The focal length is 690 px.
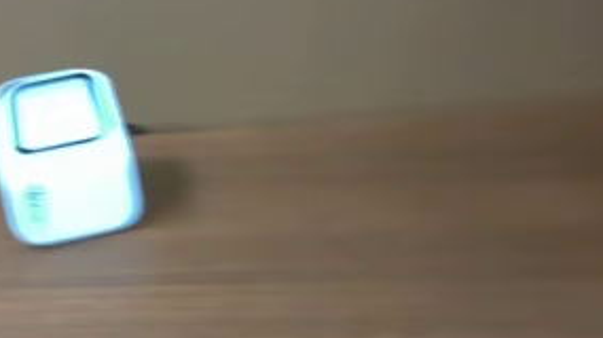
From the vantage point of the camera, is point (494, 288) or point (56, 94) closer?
point (494, 288)

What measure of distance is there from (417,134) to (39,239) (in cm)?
31.8

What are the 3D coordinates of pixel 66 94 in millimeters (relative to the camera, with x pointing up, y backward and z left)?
(57, -495, 176)

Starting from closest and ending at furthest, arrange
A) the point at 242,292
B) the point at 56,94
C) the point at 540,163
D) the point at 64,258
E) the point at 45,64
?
the point at 242,292 < the point at 64,258 < the point at 56,94 < the point at 540,163 < the point at 45,64

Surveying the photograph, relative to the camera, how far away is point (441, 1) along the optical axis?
1.941 feet

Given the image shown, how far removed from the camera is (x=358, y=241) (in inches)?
18.18

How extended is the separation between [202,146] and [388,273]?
0.23 metres

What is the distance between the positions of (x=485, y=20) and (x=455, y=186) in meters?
0.16

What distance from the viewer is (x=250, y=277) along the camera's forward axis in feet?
1.41

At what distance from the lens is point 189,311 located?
40.1cm

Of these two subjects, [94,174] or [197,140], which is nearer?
[94,174]

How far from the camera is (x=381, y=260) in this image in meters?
0.44

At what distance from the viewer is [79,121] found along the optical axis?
0.47 meters

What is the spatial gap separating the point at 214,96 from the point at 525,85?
264mm

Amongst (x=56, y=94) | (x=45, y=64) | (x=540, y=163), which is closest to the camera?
(x=56, y=94)

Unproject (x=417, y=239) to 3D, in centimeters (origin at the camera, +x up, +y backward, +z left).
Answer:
(-4.5, -46.3, -7.0)

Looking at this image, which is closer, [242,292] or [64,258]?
[242,292]

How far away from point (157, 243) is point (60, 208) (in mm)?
72

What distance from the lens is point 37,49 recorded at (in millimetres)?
580

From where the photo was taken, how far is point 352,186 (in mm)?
527

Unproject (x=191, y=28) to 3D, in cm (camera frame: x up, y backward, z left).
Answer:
(12.1, -58.4, 9.5)

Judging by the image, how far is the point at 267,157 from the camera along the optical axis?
1.886 ft

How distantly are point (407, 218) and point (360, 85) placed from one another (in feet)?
0.57
